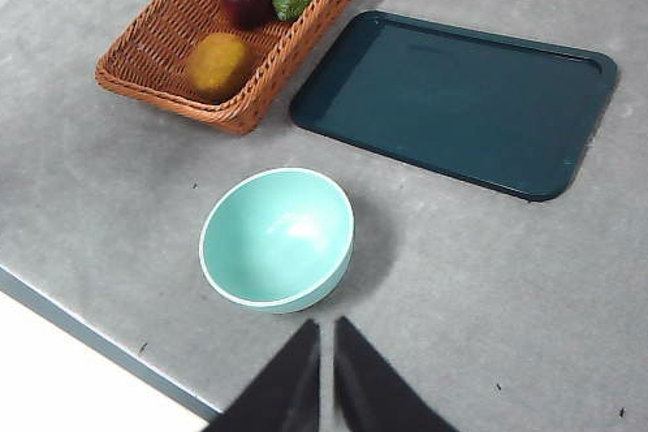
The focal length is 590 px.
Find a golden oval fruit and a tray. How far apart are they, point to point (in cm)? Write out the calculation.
Golden oval fruit: at (219, 64), depth: about 56.4 cm
Tray: at (458, 100), depth: about 53.4 cm
Difference in the image plane: about 22.7 cm
Depth difference = 56.4 - 53.4 = 3.0 cm
Total distance = sqrt(difference in the image plane^2 + depth difference^2) = sqrt(22.7^2 + 3.0^2) = 22.9 cm
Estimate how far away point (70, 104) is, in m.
0.666
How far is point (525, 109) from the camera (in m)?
0.511
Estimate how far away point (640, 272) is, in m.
0.413
